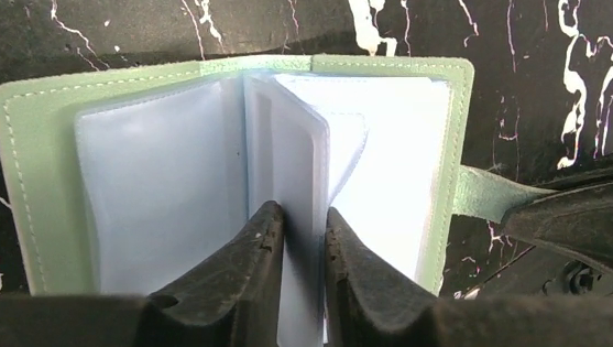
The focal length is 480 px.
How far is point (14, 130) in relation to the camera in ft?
0.432

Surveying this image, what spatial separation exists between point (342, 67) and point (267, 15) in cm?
3.6

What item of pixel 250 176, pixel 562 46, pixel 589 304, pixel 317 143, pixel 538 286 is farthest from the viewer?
pixel 538 286

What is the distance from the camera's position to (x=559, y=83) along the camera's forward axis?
0.889ft

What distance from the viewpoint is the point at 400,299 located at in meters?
0.076

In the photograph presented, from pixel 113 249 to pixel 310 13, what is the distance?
0.347 feet

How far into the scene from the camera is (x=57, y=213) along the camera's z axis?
14.5 centimetres

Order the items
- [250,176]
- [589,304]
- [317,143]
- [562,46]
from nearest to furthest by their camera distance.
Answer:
[589,304] < [317,143] < [250,176] < [562,46]

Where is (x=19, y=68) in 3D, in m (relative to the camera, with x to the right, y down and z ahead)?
(-0.079, -0.029, 0.129)

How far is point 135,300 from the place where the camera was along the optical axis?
0.113 ft

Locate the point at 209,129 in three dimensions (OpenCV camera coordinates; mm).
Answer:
(-32, -15, 158)

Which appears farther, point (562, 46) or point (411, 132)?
point (562, 46)

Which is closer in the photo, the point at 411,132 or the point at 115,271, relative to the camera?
the point at 115,271

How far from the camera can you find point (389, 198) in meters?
0.192

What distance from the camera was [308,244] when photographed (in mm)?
133

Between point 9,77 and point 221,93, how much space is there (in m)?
0.061

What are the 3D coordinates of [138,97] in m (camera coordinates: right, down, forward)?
(-0.052, -0.024, 0.146)

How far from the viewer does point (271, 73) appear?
6.54 inches

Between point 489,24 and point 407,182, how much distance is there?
93 millimetres

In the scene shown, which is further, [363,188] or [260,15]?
[363,188]

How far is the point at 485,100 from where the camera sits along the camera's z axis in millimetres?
241

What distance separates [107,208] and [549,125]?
247mm

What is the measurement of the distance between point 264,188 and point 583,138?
24.7 centimetres
